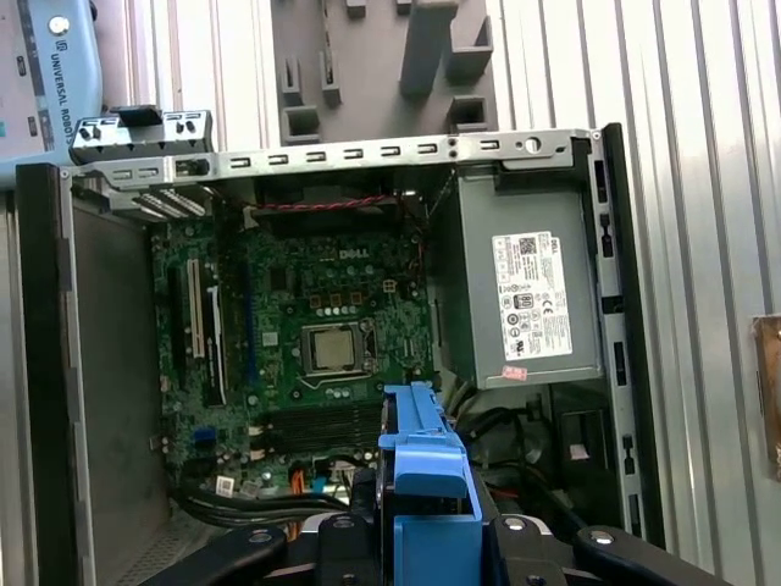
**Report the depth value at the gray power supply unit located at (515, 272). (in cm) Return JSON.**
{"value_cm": 29.9}

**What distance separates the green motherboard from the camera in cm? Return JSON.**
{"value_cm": 42.8}

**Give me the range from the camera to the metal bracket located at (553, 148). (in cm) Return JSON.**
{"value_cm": 29.0}

